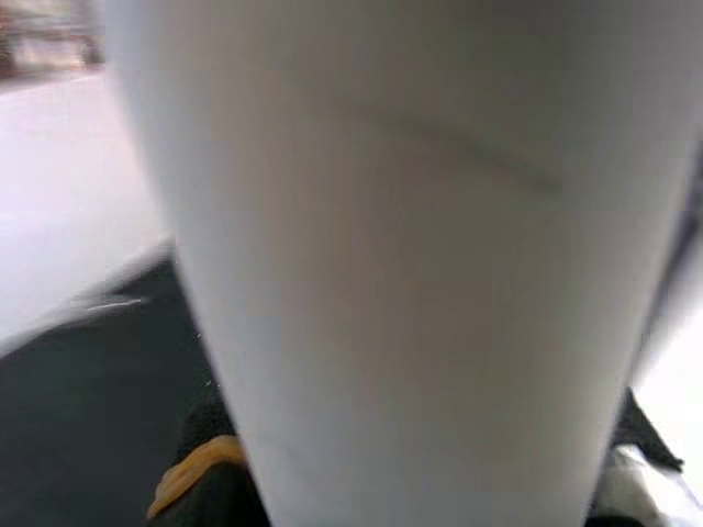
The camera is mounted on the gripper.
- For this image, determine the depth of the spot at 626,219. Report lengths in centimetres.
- 9.6cm
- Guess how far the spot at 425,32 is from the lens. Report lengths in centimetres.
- 6.3cm
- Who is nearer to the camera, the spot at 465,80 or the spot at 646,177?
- the spot at 465,80
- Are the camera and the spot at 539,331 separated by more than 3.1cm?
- yep
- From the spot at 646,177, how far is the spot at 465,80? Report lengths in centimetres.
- 6.1cm
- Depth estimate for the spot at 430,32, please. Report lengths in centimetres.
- 6.3cm
